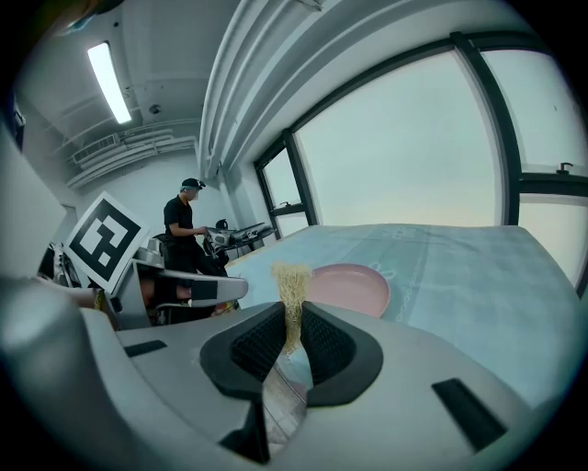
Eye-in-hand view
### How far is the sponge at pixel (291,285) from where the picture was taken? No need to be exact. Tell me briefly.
From the viewpoint of this photo, the sponge at pixel (291,285) is 11 cm away.

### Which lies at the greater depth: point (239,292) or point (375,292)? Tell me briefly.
Seen from the camera, of point (239,292) and point (375,292) the further one is point (375,292).

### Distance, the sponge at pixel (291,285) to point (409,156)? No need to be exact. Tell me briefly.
The distance from the sponge at pixel (291,285) to point (409,156) is 109 cm.

